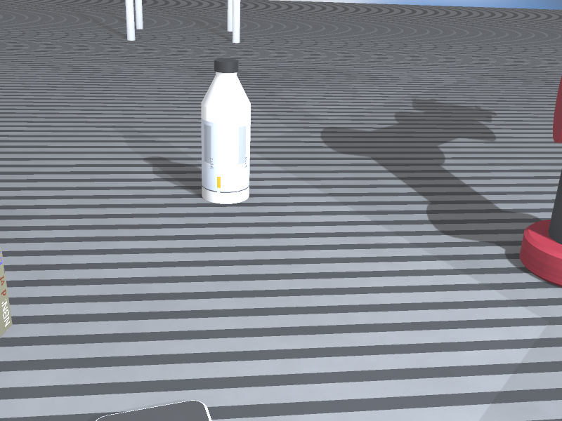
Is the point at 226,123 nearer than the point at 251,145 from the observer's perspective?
Yes

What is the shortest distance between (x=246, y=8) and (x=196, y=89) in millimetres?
2579

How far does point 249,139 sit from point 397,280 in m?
0.279

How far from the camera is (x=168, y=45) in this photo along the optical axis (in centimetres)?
217.2

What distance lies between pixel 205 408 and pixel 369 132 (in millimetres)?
815

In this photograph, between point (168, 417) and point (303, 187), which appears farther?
point (303, 187)

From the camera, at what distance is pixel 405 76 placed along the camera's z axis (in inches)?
68.99

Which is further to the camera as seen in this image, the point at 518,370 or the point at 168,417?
the point at 518,370

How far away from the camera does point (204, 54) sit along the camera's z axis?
6.572ft

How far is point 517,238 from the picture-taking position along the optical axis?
2.395ft

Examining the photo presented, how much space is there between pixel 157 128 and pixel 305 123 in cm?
28.3

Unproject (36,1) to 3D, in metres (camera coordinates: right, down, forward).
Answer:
(-1.467, -1.253, 3.738)

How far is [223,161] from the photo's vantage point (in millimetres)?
776

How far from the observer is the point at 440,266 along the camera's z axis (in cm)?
65.6

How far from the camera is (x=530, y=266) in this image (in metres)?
0.645

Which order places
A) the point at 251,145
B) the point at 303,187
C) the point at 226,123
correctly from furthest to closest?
the point at 251,145 > the point at 303,187 > the point at 226,123

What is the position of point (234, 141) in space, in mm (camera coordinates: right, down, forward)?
(-57, -85, 770)

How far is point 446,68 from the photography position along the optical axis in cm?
192.5

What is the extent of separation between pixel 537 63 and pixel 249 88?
3.725 feet

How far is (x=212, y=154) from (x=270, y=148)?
27.4 cm

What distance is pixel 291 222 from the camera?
74.9 cm

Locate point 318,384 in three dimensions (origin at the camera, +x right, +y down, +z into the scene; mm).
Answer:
(28, 130, 465)

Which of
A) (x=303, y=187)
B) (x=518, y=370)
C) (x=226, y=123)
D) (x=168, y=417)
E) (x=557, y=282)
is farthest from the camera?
(x=303, y=187)
